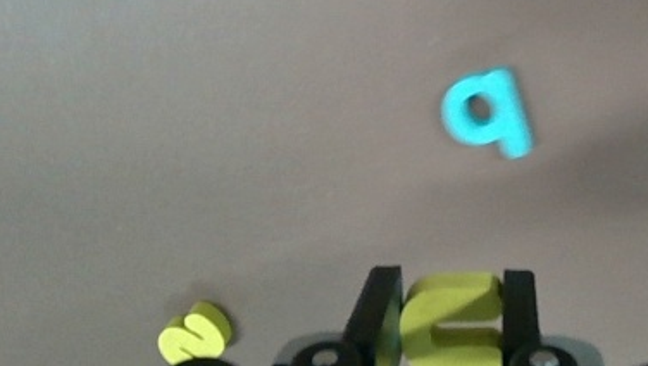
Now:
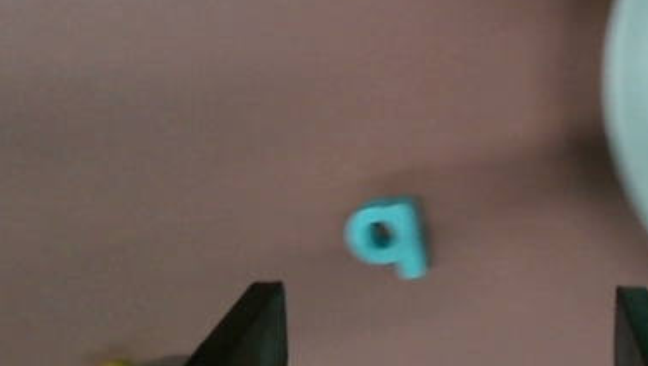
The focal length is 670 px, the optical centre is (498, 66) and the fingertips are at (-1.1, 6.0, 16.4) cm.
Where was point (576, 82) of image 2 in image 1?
out of view
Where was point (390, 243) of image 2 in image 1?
[491, 118]
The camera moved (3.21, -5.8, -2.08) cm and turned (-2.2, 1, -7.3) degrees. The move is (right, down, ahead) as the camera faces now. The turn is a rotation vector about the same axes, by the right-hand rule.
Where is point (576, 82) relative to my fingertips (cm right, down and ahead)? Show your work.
Match in image 1: out of view, so can't triangulate
Depth ≈ 23.6 cm
Right of the camera = (x − centre x) × depth ÷ focal length = (576 − 498) × 23.6 ÷ 670 = 2.7 cm
Down from the camera = (y − centre y) × depth ÷ focal length = (82 − 66) × 23.6 ÷ 670 = 0.6 cm
Offset = (right, down, depth) − fingertips = (2.7, 0.6, 23.6) − (-1.1, 6.0, 16.4) = (3.8, -5.4, 7.2) cm
Between the fingers? no
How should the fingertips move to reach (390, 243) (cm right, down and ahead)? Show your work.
Match in image 1: (491, 118)
Lens distortion: small
With the camera's turn undone = (491, 118) rotated by (2.2, -1, 7.3) degrees = (474, 90)
Parallax in y = 90 − 243 = -153 px
Pixels from centre = 90 − 66 = 24 px
Depth = (focal length × move down − pixels from centre × move ahead) ÷ parallax = (670 × (-5.8) − 24 × (-2.08)) ÷ (-153) = (-3886 − (-49.92)) ÷ (-153) = -3836.08 ÷ (-153) = 25.1 cm
Right of the camera = (x − centre x) × depth ÷ focal length = (390 − 498) × 25.1 ÷ 670 = -4.0 cm
Down from the camera = (y − centre y) × depth ÷ focal length = (243 − 66) × 25.1 ÷ 670 = 6.6 cm
Offset = (right, down, depth) − fingertips = (-4.0, 6.6, 25.1) − (-1.1, 6.0, 16.4) = (-2.9, 0.6, 8.7) cm
Between the fingers? no
